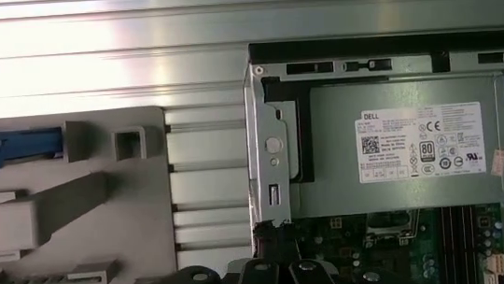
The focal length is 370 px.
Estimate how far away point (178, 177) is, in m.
0.37
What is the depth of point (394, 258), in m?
0.35
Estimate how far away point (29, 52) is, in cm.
36.8
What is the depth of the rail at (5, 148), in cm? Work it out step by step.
Real size ≈ 2.2 cm
Edge pixels: (4, 131), (7, 162)
Size in the image = √((7 - 4)² + (162 - 131)²) = 31 px
Distance from the camera = focal length × real size / size in the image = 370 × 2.2 / 31 = 26.3 cm
